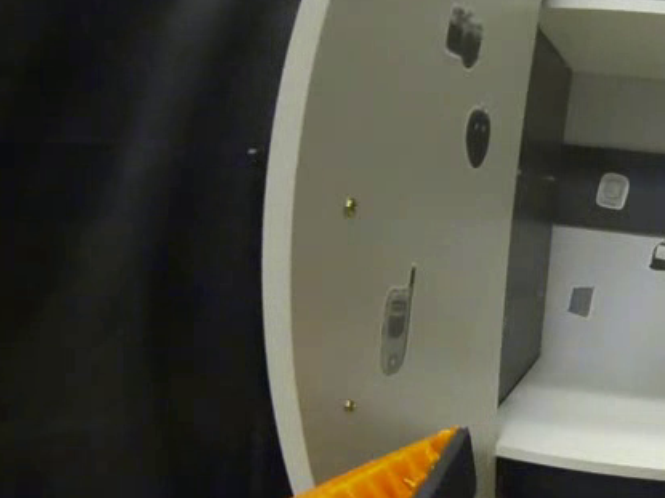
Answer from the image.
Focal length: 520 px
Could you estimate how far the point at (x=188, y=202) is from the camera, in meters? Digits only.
0.666
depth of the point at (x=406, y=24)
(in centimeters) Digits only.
21.5
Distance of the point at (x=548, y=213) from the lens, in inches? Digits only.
22.7
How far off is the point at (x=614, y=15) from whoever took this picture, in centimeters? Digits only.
35.2
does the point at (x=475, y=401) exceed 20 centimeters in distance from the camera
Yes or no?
Yes
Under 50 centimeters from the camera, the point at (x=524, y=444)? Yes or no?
Yes
